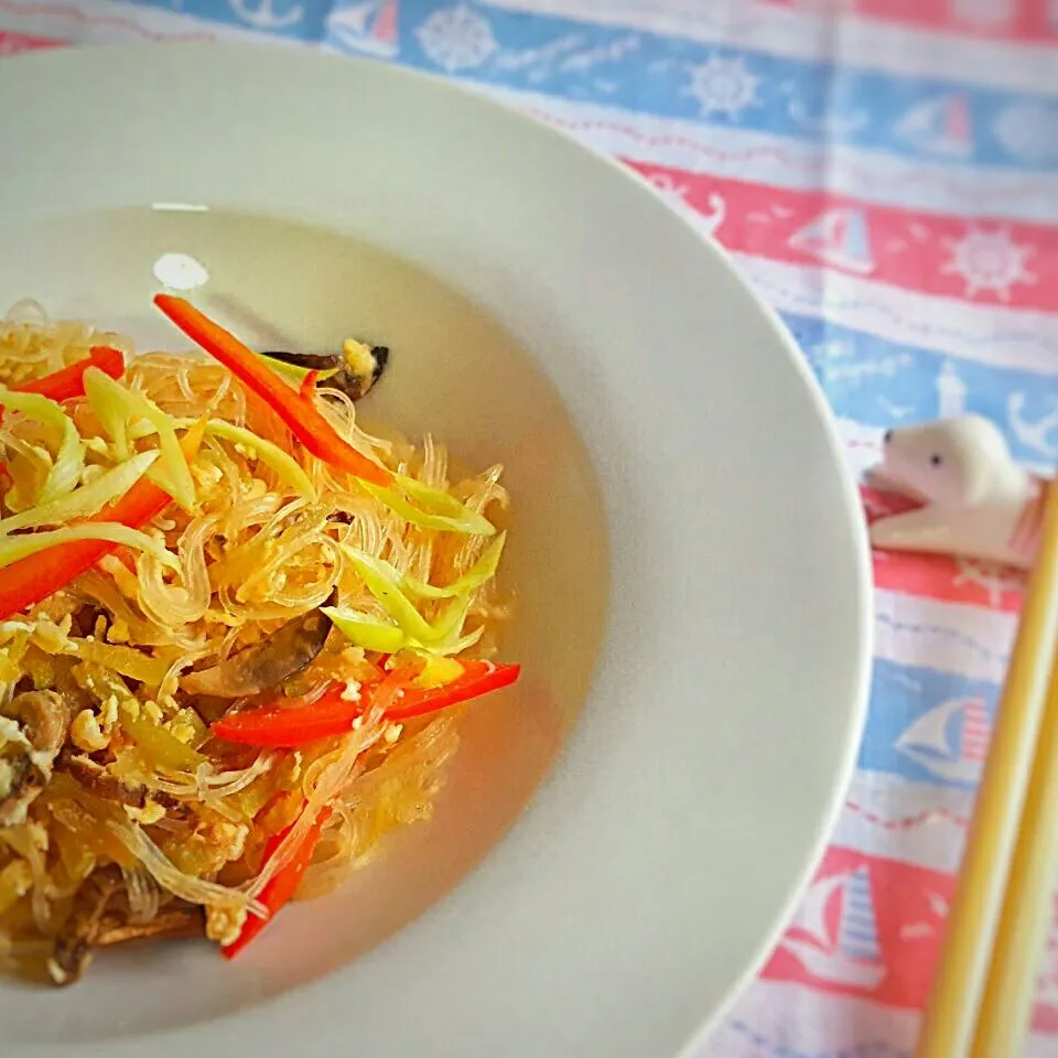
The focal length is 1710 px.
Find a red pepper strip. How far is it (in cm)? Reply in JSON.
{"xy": [347, 712], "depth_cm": 32.7}
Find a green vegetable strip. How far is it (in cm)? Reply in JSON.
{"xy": [135, 410], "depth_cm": 32.9}
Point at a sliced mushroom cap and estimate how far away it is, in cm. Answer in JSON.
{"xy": [266, 659], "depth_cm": 33.0}
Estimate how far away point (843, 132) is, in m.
0.48
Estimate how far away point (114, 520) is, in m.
0.33
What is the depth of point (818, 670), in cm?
31.3
